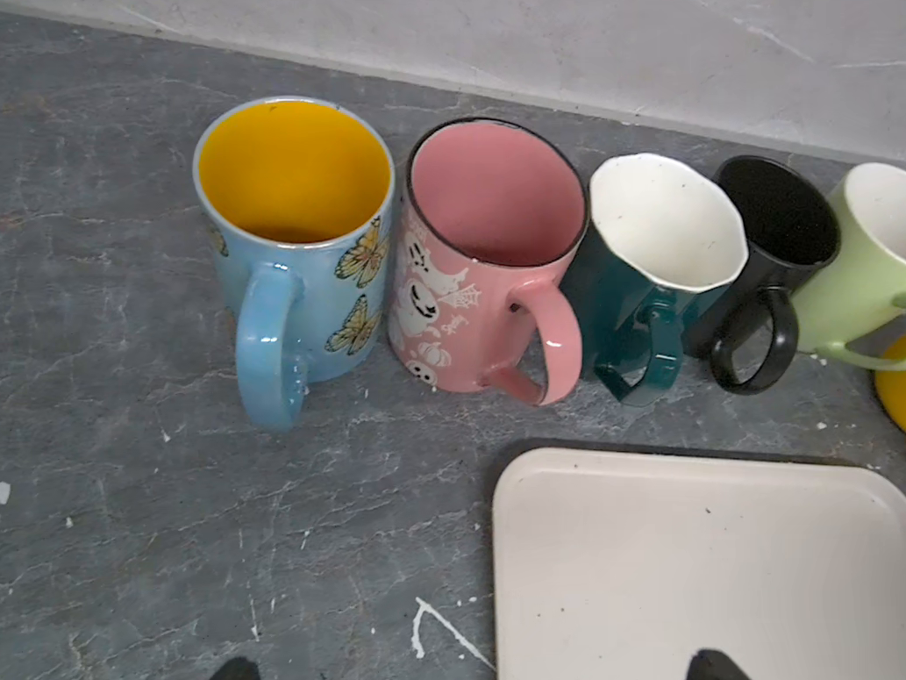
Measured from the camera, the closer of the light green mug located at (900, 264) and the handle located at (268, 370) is the handle.
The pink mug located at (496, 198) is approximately 3.0 inches in width.
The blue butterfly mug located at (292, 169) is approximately 3.0 inches in width.
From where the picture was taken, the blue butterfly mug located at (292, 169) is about 11.6 inches away.
